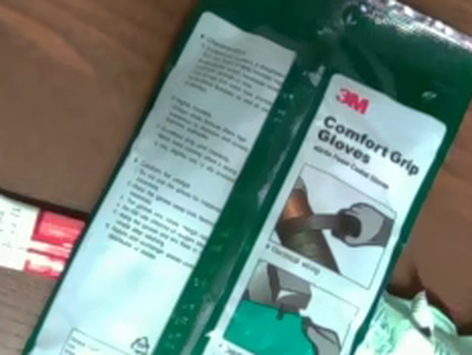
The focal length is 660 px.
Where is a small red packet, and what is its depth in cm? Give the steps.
Location: (21, 232)
Opposite edges: (8, 268), (27, 200)
Size in the image = sqrt((27 - 8)^2 + (268 - 200)^2) = 71 px
Real size: about 3.2 cm
Distance from the camera = focal length * real size / size in the image = 660 * 3.2 / 71 = 29.7 cm
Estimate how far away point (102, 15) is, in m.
0.326
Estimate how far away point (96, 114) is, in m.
0.320
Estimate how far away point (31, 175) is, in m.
0.313
